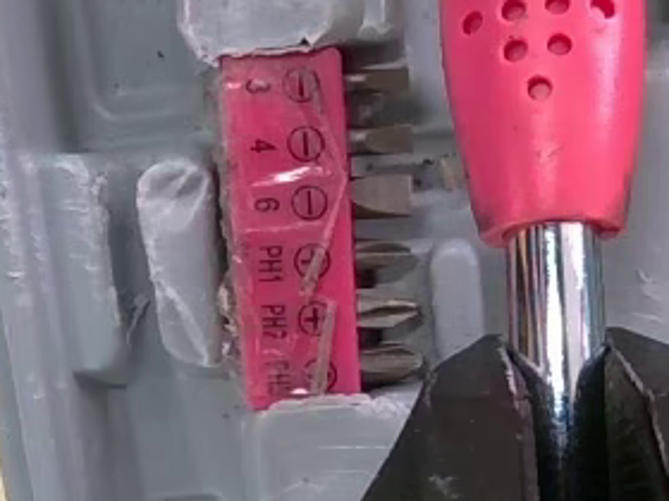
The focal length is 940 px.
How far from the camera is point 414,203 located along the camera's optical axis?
5.00 inches

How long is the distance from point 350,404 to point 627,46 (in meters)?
0.058

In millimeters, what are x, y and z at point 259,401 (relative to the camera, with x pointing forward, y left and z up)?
(124, 10, -20)

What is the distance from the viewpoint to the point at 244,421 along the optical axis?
0.128 m

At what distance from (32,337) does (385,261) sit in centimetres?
4.9

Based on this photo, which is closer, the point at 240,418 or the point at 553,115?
the point at 553,115

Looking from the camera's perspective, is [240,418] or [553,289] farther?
[240,418]

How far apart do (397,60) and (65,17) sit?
4.7 centimetres

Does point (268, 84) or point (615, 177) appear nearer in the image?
point (615, 177)

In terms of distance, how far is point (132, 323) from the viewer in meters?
0.133

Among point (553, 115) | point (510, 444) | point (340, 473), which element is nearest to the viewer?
point (510, 444)

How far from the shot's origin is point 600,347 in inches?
3.58

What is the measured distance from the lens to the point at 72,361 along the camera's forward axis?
0.438ft

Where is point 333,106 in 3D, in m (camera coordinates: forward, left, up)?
(0.124, 0.000, 0.019)

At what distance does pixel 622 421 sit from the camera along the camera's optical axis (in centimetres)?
7.8

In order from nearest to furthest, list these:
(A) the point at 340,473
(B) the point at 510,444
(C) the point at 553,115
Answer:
1. (B) the point at 510,444
2. (C) the point at 553,115
3. (A) the point at 340,473

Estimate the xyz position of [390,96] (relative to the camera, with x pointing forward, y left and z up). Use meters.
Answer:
(0.128, -0.008, 0.021)

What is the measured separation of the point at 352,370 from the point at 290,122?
0.034 metres

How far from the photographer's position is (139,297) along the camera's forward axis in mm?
133

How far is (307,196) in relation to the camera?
124 mm

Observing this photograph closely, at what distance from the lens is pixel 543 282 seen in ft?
0.302
